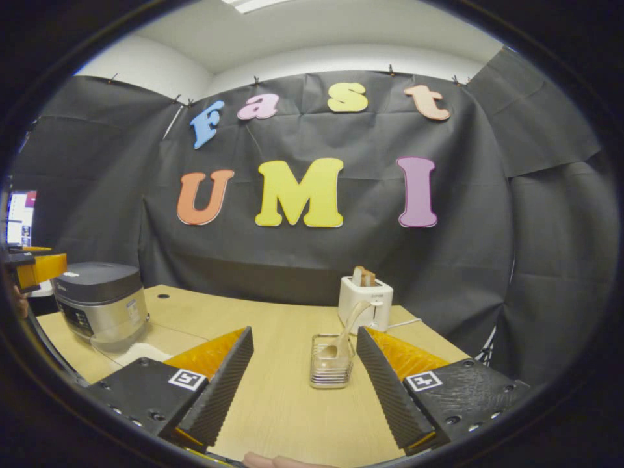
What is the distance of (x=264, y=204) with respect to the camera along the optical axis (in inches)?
33.20

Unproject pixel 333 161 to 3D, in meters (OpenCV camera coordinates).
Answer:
(0.086, -0.330, 0.809)

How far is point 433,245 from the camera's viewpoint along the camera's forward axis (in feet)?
2.37

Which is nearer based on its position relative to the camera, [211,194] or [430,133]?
[430,133]

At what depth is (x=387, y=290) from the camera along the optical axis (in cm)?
53.0

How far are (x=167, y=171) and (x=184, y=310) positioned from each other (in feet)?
2.79

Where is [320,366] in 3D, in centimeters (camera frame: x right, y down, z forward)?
(1.6, 24.8, 29.0)

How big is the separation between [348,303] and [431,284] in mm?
384

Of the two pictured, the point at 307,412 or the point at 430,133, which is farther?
the point at 430,133

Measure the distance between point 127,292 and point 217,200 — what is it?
0.64m

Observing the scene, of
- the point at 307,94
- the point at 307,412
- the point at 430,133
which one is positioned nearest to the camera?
the point at 307,412

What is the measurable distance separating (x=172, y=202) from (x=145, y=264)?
0.42 m

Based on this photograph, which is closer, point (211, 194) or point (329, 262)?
point (329, 262)

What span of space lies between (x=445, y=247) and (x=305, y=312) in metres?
0.60

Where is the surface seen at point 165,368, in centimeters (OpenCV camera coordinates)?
(-6.5, 6.6, 5.9)

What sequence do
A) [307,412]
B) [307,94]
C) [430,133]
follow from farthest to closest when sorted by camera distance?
[307,94] > [430,133] > [307,412]

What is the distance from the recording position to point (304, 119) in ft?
2.88

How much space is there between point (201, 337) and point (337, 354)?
0.38m

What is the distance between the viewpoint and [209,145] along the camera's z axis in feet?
3.11

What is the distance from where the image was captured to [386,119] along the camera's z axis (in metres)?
0.79

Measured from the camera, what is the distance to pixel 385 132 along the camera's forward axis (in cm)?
77.8

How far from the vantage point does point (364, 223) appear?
74.9cm

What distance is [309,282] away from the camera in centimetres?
79.1
